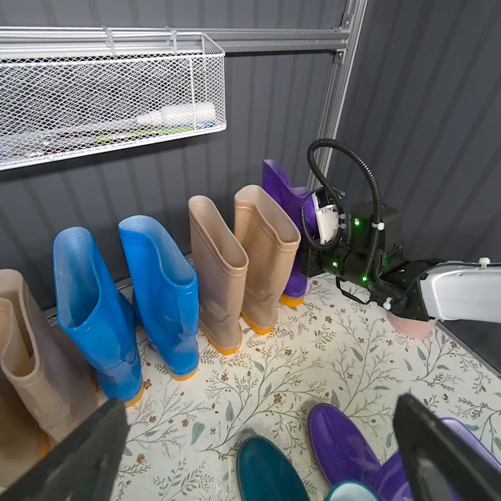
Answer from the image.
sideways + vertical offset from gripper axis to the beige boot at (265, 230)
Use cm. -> Right: 1.2 cm; down: 9.0 cm
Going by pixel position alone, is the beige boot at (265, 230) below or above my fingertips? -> Above
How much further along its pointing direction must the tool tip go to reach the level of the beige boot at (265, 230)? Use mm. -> ~353 mm
